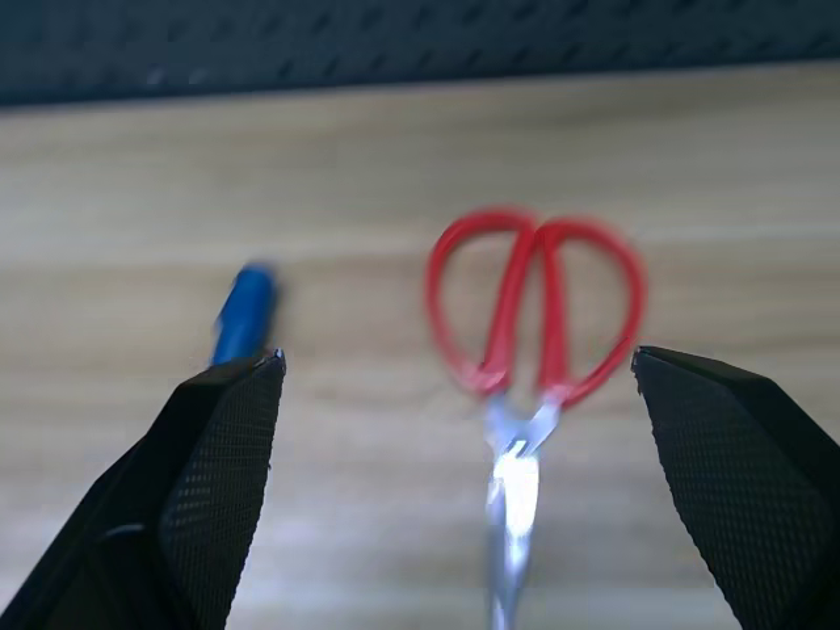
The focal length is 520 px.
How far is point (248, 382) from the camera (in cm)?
8.2
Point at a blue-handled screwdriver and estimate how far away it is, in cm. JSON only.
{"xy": [246, 311], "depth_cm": 22.8}
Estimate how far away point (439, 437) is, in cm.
20.6
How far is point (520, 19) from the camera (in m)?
0.295
